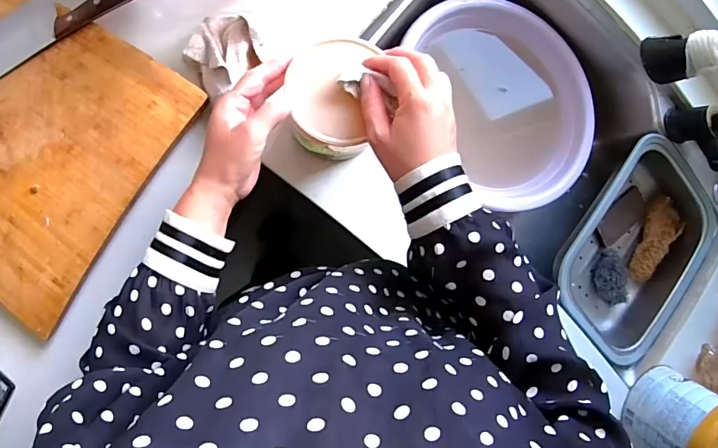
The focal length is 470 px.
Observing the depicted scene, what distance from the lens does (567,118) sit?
2.361 feet

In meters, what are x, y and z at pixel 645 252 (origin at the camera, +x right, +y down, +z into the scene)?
(0.479, 0.020, 0.673)

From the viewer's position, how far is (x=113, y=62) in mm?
457

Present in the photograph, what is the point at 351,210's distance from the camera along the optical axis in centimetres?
53.1

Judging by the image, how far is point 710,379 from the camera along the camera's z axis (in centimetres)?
55.6

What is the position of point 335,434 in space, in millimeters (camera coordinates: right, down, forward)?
(-9, 102, 212)

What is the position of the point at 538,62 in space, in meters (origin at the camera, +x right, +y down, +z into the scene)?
(0.310, -0.282, 0.723)

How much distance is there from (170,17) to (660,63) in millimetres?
507

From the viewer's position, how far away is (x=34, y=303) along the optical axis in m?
0.45

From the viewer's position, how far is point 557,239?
32.95 inches

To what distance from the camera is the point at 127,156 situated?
1.511 ft

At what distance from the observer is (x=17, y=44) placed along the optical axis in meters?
0.43

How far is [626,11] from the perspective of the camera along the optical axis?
1.871 ft

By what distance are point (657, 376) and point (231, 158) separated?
2.104 ft

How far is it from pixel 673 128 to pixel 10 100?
0.91 meters
